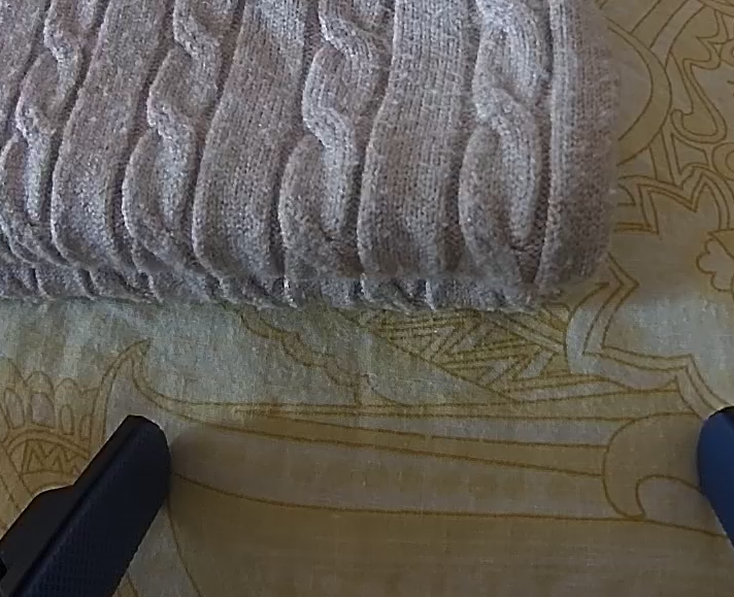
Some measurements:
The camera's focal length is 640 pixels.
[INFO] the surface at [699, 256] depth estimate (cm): 11.9
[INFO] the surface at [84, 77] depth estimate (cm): 10.0
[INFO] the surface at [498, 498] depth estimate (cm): 10.7
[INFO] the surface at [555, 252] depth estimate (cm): 8.5
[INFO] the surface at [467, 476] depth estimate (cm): 10.9
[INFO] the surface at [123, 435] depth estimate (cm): 10.3
